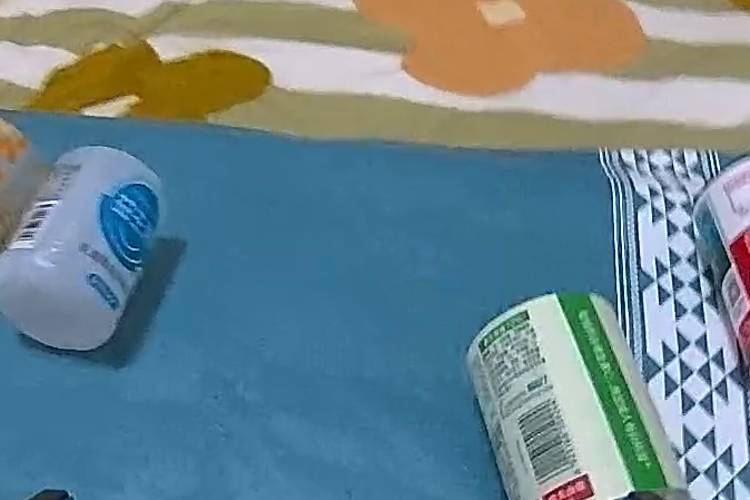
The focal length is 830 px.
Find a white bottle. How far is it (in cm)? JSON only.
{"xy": [66, 273], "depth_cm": 32.0}
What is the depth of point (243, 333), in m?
0.362
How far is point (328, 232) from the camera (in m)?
0.395
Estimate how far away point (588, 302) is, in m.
0.292
